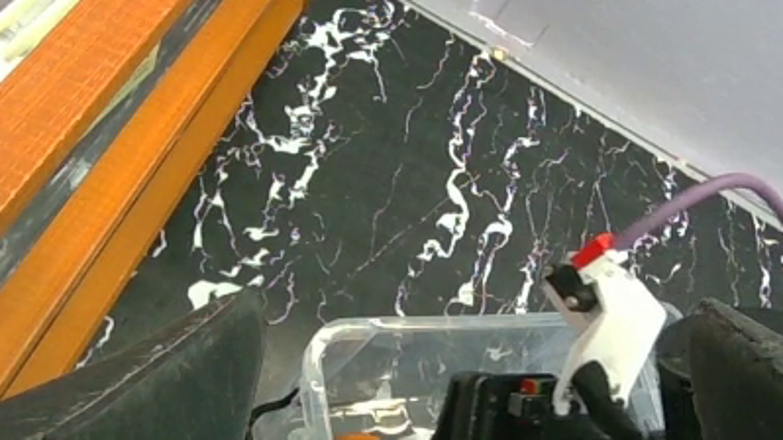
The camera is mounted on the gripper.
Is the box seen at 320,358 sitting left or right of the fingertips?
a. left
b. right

a

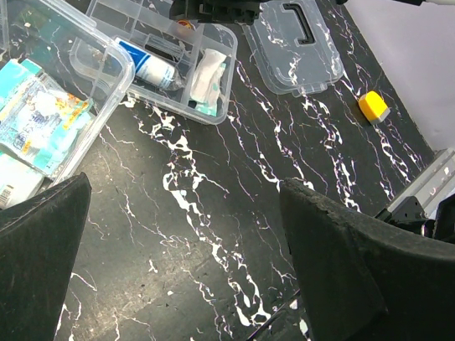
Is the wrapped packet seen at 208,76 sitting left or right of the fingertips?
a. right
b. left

a

